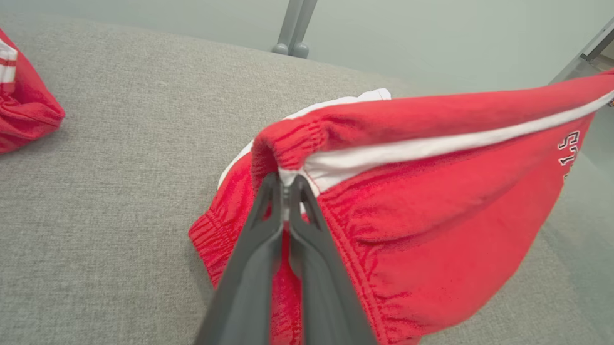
Q: The spot at pixel column 354, row 24 from the spot at pixel column 12, row 185, distance? [meters]
A: 0.710
Q: Quick one: depth of the spot at pixel column 482, row 40? [meters]
A: 0.853
Q: What depth would a depth sensor at the camera report for the spot at pixel column 83, row 297? [meters]
A: 0.136
Q: Do you think the spot at pixel column 354, row 24 or the spot at pixel column 12, row 185 is closer to the camera?
A: spot at pixel column 12, row 185
Q: What is the distance between the camera and the spot at pixel column 587, row 341? [meters]
A: 0.248
